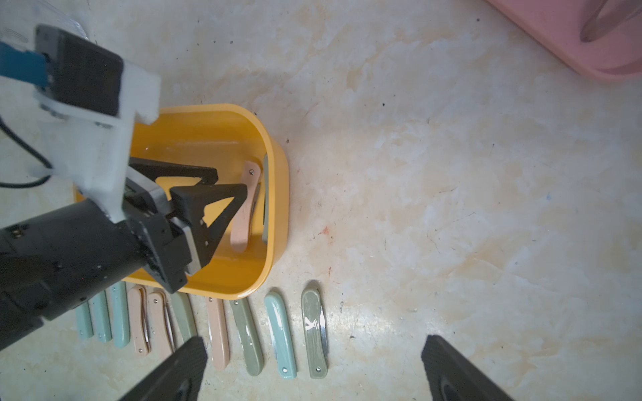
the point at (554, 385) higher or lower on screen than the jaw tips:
lower
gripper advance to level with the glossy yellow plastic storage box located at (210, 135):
8 in
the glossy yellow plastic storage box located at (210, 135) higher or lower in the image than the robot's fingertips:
higher
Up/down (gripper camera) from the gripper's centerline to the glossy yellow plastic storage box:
up
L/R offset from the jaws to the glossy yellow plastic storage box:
left: 5 in
